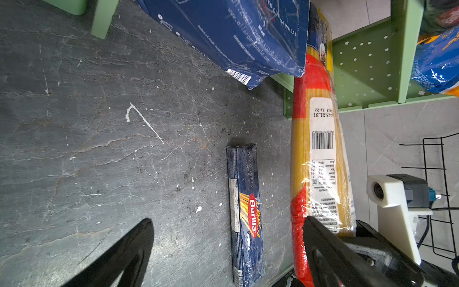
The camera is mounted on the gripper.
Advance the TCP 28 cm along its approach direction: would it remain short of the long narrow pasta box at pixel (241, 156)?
nope
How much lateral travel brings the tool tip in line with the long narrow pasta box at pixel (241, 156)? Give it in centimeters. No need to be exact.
right 3 cm
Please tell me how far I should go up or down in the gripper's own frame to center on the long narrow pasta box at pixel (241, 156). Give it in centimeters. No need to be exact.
down 9 cm
